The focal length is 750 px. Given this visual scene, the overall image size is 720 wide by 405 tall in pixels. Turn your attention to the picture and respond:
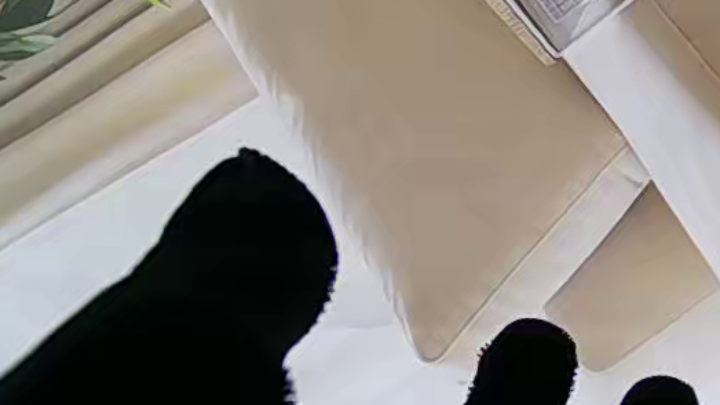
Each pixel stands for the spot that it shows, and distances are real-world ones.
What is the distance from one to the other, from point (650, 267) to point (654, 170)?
7.3cm

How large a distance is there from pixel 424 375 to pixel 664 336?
0.188 m

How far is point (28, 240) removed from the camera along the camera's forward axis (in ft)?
2.470

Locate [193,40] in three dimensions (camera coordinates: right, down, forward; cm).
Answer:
(-14.2, -14.4, 72.2)

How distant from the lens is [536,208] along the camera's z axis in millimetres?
562

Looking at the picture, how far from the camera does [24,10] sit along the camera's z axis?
785 millimetres

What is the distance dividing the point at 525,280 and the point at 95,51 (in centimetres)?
45.3

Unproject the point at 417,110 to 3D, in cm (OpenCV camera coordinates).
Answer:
(4.8, -7.2, 59.6)

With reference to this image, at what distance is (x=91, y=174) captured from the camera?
0.740 m

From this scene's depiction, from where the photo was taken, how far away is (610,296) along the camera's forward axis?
53.4 centimetres

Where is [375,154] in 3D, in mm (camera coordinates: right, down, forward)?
(15, -37, 602)

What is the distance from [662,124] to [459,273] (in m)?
0.190

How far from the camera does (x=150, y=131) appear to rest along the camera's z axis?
72.6 centimetres

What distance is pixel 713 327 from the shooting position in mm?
501

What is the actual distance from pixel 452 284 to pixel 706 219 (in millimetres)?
197

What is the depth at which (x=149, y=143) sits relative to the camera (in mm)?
726

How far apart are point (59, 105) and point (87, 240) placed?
0.128 metres

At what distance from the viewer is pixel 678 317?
512mm
